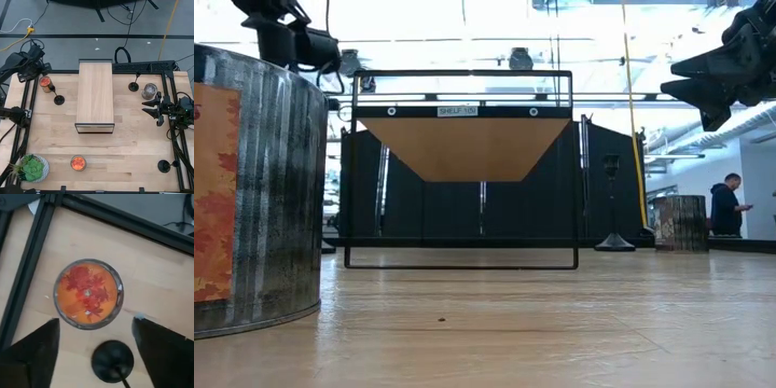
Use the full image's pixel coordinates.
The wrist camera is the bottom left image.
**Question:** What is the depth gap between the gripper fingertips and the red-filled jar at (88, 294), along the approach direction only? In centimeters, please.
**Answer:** ~9.7 cm

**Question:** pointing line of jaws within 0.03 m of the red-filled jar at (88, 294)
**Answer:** yep

